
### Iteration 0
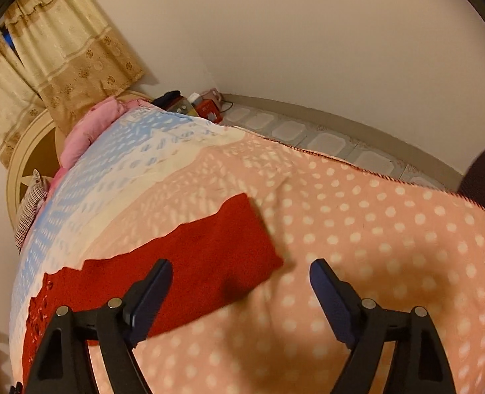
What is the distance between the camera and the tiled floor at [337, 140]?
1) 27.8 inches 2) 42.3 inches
2

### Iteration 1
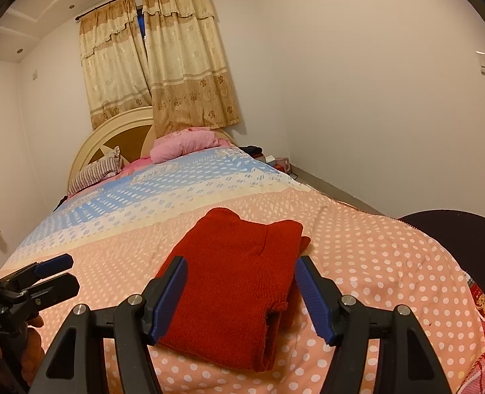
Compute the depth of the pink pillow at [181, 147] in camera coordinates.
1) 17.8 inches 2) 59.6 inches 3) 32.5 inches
2
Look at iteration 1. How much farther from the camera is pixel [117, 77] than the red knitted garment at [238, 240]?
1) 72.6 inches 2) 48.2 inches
2
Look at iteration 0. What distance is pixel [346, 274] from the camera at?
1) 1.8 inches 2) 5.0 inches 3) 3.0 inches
2
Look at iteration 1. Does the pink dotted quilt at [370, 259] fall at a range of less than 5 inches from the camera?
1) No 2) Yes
1
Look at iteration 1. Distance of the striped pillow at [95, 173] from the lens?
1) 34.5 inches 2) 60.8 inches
2
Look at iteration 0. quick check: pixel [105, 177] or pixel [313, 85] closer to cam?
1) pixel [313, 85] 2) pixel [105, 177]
2
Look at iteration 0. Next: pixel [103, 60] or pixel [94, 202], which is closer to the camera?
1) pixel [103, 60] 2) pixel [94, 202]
2
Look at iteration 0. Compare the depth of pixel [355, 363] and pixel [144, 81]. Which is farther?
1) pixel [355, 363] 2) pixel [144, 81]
2
